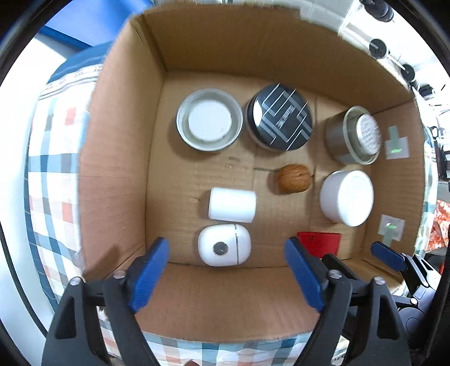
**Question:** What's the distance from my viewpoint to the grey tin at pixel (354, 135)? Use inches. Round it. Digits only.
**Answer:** 5

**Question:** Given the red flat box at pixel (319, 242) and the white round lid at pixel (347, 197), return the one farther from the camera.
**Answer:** red flat box

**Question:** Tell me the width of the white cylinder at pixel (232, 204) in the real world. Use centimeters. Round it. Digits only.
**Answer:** 3

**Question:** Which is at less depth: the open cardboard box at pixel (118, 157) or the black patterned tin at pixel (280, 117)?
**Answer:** open cardboard box

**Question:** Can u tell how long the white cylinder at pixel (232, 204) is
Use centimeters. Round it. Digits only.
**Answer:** 4

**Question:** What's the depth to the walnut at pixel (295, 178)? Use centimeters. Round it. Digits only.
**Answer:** 17

